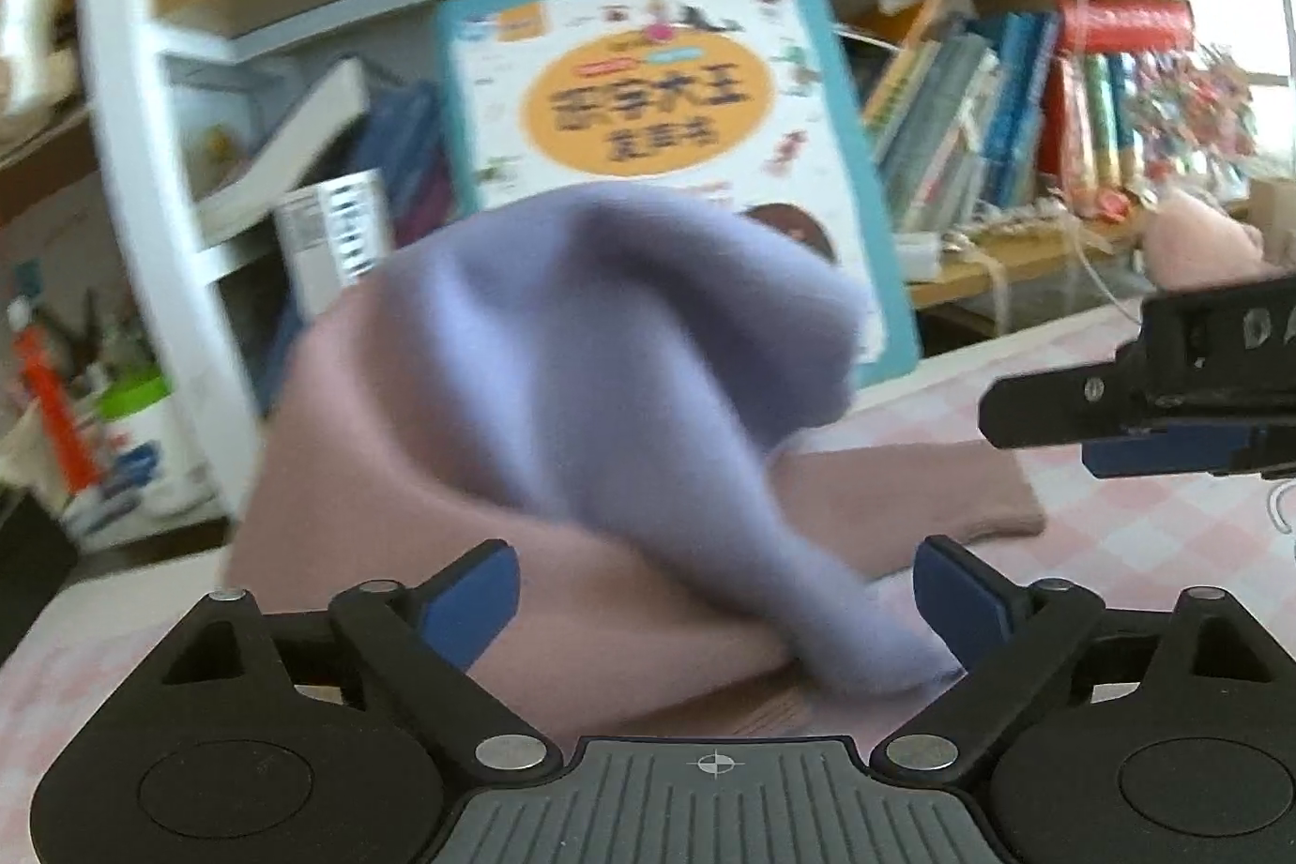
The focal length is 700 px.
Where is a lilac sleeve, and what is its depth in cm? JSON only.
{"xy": [624, 378], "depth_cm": 23.1}
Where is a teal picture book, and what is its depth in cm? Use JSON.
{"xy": [662, 125], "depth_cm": 38.0}
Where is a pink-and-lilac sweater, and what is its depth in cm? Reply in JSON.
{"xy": [418, 481], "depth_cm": 18.0}
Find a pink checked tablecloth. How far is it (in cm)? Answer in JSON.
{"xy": [1178, 538], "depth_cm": 22.8}
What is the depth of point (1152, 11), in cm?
50.8
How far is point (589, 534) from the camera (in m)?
0.207
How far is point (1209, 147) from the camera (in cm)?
50.8
